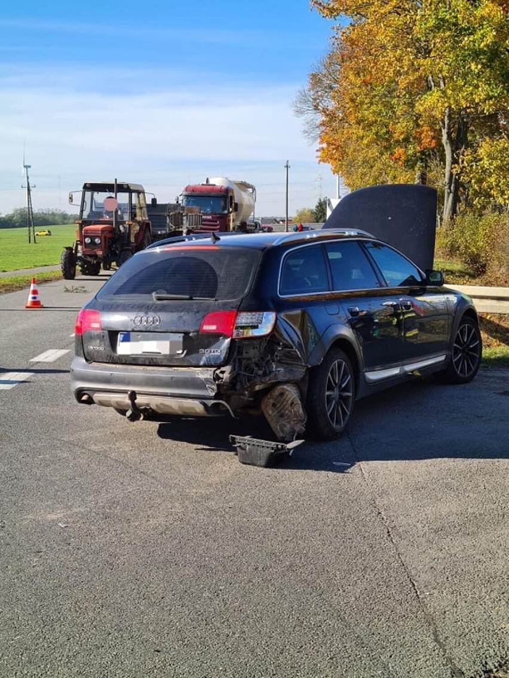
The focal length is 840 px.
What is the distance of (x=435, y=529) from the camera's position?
15.7 ft

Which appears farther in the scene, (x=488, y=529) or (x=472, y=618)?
(x=488, y=529)

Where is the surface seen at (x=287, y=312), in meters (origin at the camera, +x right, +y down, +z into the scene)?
(0.24, -0.20, 6.28)

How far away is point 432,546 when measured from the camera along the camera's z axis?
4.51 meters

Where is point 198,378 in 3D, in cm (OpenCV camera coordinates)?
(-40, 29, 606)

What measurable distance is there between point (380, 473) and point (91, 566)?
236 cm

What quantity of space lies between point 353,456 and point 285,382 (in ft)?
2.54

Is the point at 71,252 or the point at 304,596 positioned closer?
the point at 304,596

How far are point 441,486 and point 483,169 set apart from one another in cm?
1917

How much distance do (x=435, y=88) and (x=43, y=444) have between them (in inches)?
753

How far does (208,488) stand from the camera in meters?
5.57

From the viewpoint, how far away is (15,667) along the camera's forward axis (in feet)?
10.7

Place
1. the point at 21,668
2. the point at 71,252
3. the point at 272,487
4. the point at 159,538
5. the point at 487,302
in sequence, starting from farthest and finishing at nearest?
the point at 71,252 → the point at 487,302 → the point at 272,487 → the point at 159,538 → the point at 21,668

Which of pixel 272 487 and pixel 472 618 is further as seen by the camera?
pixel 272 487

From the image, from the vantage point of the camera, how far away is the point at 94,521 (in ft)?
16.2

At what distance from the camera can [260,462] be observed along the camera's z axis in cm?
605

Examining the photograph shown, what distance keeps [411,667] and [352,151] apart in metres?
43.5

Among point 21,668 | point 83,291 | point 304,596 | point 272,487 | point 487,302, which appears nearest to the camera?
point 21,668

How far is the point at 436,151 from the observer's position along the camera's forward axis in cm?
3644

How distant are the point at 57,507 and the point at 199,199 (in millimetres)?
32597

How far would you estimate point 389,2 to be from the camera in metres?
24.6

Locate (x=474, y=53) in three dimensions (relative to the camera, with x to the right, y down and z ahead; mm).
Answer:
(5165, -6707, 19703)

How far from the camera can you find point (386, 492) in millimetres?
5449
